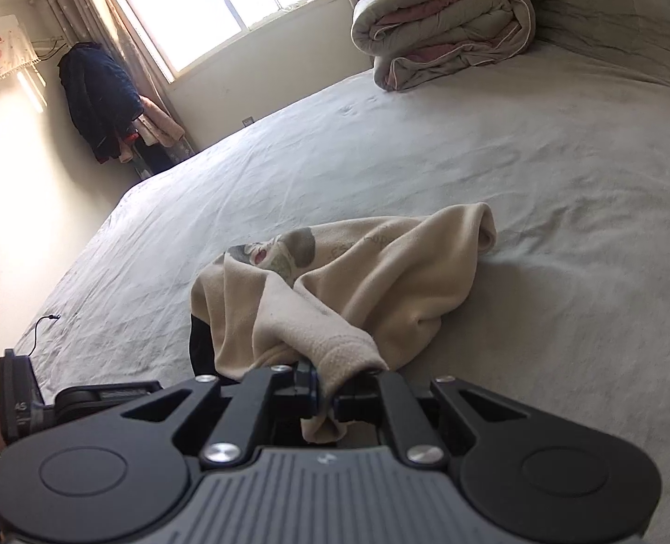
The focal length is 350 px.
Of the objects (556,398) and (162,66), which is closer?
(556,398)

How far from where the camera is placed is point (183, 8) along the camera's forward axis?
1.849 metres

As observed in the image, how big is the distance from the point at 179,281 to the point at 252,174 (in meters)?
0.360

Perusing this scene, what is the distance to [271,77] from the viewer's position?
215.6cm

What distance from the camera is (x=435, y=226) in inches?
8.97

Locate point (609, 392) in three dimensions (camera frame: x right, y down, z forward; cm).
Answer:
(17.6, 7.7, 15.8)

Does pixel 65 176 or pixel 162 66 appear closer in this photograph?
pixel 65 176

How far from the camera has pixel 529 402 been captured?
0.610ft

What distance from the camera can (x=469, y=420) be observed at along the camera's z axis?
2.62 inches

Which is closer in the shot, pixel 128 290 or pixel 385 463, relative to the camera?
pixel 385 463

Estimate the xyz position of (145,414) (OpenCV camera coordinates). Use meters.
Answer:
(-0.044, 0.034, 0.068)

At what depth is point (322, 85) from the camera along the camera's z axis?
219.0cm

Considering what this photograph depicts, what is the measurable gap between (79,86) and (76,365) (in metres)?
2.309

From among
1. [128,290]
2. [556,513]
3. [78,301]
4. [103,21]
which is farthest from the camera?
[103,21]

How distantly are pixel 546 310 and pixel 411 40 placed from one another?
0.795 m

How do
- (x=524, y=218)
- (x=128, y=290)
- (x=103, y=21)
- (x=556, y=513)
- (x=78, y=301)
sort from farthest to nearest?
(x=103, y=21), (x=78, y=301), (x=128, y=290), (x=524, y=218), (x=556, y=513)

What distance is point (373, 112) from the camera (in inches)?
29.38

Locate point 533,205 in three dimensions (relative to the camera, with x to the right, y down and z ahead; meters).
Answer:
(0.205, -0.068, 0.310)

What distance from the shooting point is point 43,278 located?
150.6 cm

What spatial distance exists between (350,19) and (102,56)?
179.8 centimetres

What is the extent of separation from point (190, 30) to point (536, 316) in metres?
2.850

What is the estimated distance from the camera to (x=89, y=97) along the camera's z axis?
1.745 meters

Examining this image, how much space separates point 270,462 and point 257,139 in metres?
1.144
